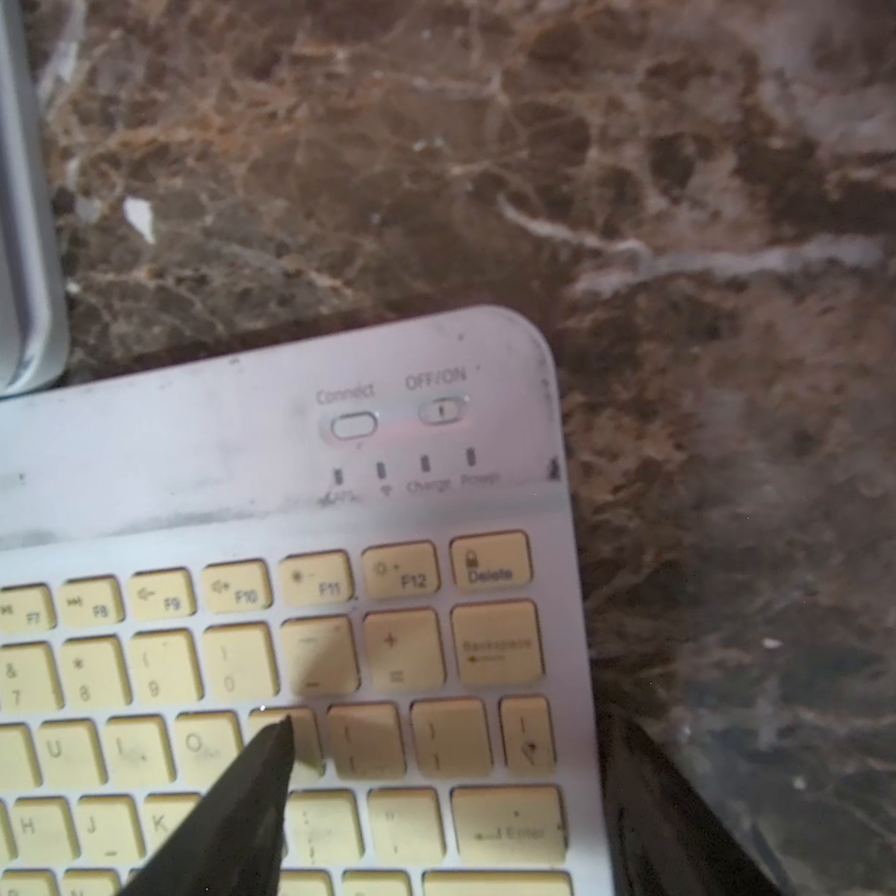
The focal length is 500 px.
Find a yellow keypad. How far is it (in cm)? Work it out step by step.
Location: (42, 699)
Edges: (19, 644), (32, 713)
Apparent size = sqrt((32 - 19)^2 + (713 - 644)^2) = 70 px
Physical size: about 1.4 cm
Distance = focal length * physical size / apparent size = 500 * 1.4 / 70 = 10.0 cm
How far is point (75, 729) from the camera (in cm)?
10.6
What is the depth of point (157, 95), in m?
0.09
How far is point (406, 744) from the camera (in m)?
0.09
